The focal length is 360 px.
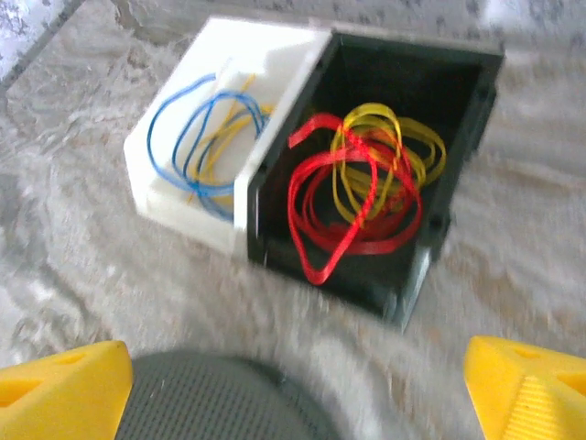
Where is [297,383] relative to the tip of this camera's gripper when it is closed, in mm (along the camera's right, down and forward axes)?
(1, 81, 162)

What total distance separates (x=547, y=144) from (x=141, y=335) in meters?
0.36

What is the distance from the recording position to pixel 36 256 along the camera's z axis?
0.37 m

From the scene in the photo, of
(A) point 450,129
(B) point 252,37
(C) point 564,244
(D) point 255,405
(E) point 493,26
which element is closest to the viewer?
(D) point 255,405

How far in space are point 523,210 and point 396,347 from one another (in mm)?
136

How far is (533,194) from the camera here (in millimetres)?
261

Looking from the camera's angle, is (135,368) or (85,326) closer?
(135,368)

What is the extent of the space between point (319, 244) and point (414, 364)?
10.3 centimetres

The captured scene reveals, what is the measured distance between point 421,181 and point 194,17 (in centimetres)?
37.6

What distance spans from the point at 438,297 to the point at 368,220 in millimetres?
74

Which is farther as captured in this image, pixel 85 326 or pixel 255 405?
pixel 85 326

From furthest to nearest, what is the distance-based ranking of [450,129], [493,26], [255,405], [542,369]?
[493,26]
[450,129]
[255,405]
[542,369]

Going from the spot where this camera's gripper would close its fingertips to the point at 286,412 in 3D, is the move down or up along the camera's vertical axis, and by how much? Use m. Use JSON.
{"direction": "down", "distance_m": 0.066}

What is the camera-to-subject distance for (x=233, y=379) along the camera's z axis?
0.20m

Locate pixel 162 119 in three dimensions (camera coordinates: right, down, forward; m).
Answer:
(-0.110, -0.084, 0.296)

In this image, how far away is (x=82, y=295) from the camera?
33.6 cm

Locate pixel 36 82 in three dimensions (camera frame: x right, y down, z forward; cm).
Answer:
(-36.3, -19.3, 49.8)

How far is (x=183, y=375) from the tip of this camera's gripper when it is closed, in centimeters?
14.6

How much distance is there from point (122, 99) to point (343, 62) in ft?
0.97

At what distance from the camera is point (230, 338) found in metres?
0.28

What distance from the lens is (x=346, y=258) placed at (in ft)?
0.90

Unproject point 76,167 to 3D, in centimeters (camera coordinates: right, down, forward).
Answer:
(-25.1, -6.1, 40.8)

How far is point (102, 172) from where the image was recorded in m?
0.39

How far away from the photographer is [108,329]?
31.4cm

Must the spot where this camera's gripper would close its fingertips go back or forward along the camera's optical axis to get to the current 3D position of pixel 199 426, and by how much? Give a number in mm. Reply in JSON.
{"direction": "forward", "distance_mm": 103}

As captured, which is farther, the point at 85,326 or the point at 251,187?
the point at 85,326

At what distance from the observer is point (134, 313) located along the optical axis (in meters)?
0.31
